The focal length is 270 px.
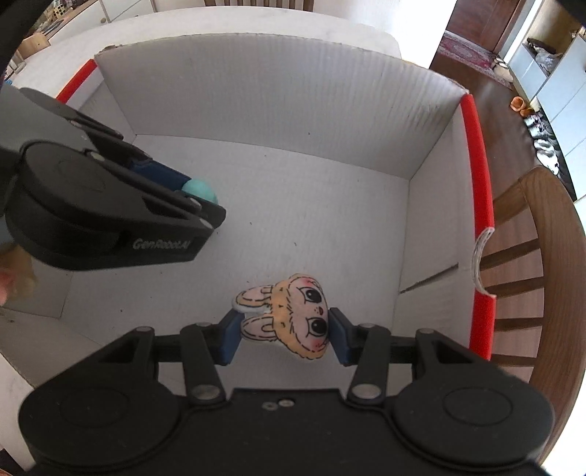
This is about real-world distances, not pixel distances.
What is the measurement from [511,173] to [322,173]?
4.783 feet

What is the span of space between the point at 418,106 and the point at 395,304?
0.136 m

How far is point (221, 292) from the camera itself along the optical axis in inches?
7.04

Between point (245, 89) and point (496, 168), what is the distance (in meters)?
1.429

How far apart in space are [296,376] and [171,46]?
239 millimetres

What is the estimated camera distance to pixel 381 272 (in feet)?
0.611

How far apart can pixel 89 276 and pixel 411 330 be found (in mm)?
248

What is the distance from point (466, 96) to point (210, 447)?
0.193m

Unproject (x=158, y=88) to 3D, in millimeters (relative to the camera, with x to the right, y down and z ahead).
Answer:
(-108, -128, 165)

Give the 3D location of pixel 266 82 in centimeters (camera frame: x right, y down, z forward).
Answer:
(-2.0, -11.0, 15.4)

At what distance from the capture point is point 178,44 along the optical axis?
0.425 ft

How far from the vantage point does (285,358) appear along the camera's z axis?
16.9 centimetres

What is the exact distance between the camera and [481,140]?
11.4cm

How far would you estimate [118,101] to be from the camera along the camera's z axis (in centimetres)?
17.7

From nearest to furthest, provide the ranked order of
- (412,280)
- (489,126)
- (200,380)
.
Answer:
(200,380), (412,280), (489,126)

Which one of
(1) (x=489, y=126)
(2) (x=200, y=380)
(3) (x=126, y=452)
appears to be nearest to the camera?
(3) (x=126, y=452)

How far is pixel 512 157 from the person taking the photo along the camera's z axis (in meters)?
1.100

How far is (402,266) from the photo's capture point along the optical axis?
18.9cm

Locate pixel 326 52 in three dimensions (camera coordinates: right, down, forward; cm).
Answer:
(1.7, -11.2, 12.3)

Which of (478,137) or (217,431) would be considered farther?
(478,137)

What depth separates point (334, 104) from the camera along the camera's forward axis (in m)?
0.160

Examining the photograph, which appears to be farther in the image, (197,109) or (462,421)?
(197,109)

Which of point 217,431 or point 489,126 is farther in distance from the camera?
point 489,126
